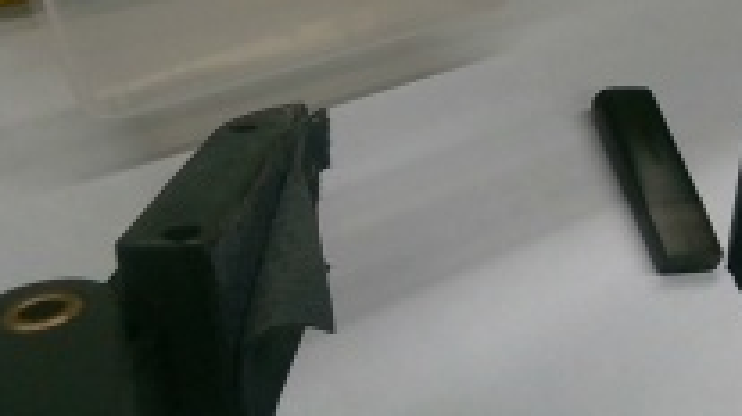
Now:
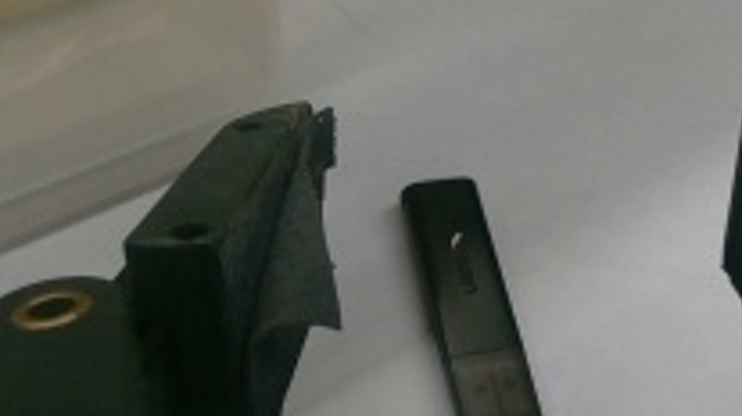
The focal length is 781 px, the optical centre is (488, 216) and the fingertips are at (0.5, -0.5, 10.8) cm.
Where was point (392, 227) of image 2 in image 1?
[586, 123]
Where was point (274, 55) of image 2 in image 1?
out of view
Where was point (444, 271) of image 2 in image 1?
[637, 150]
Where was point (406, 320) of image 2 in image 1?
[600, 188]
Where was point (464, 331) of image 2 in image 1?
[657, 189]
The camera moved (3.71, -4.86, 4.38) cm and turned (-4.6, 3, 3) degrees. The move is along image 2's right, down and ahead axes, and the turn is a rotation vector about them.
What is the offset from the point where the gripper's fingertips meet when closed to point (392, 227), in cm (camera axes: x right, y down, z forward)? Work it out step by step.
In image 1: (586, 123)
Lens distortion: small
Corrected for the turn = (586, 123) rotated by (4.6, -3, -3) degrees = (539, 55)
Disparity in y = 55 - 227 = -172 px
Pixels from centre = 55 - 216 = -161 px
Depth = (focal length × move down - pixels from centre × move ahead) / disparity = (781 × (-4.86) - (-161) × 4.38) / (-172) = (-3795.66 - (-705.18)) / (-172) = -3090.48 / (-172) = 18.0 cm
Right of the camera = (x - centre x) × depth / focal length = (392 - 488) × 18.0 / 781 = -2.2 cm
Down from the camera = (y - centre y) × depth / focal length = (227 - 216) × 18.0 / 781 = 0.3 cm
From the fingertips = (right, down, depth) - fingertips = (-2.2, 0.3, 18.0) - (0.5, -0.5, 10.8) = (-2.7, 0.8, 7.2) cm
Between the fingers? no
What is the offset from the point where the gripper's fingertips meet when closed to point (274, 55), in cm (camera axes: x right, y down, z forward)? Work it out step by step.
In image 1: out of view, so can't triangulate
Estimated depth ≈ 16.3 cm
Right of the camera = (x - centre x) × depth / focal length = (274 - 488) × 16.3 / 781 = -4.5 cm
Down from the camera = (y - centre y) × depth / focal length = (55 - 216) × 16.3 / 781 = -3.4 cm
From the fingertips = (right, down, depth) - fingertips = (-4.5, -3.4, 16.3) - (0.5, -0.5, 10.8) = (-5.0, -2.9, 5.5) cm
Between the fingers? no
